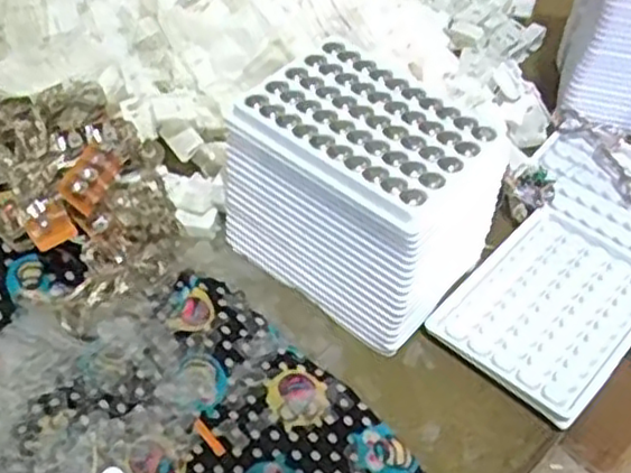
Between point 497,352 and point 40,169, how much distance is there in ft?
0.87

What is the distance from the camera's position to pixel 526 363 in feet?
1.39

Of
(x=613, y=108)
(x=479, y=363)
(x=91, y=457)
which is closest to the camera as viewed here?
(x=91, y=457)

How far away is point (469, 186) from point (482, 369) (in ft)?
0.33

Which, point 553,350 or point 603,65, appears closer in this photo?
point 553,350

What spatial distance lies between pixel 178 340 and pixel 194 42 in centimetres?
20.0

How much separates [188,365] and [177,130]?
15.7 centimetres

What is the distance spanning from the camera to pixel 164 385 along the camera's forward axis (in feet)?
1.36

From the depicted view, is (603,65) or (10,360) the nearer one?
(10,360)

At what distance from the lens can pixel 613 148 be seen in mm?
540

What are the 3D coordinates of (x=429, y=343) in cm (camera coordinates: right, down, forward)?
(6.5, 6.1, 44.2)

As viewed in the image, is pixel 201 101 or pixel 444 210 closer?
pixel 444 210

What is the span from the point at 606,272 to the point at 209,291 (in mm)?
239

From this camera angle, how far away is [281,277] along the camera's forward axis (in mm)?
466

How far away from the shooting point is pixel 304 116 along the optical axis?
416mm

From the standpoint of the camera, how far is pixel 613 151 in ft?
1.76

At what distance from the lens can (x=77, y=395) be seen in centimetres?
40.7

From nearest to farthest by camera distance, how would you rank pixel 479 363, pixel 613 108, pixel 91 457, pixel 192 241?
pixel 91 457 < pixel 479 363 < pixel 192 241 < pixel 613 108

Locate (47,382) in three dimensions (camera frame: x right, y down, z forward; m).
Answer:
(-0.137, 0.075, 0.409)

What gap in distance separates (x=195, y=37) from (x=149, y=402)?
0.24m

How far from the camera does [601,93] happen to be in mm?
543

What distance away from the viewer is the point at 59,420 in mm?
398

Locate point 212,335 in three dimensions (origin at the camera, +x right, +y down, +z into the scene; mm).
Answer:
(-57, 55, 433)
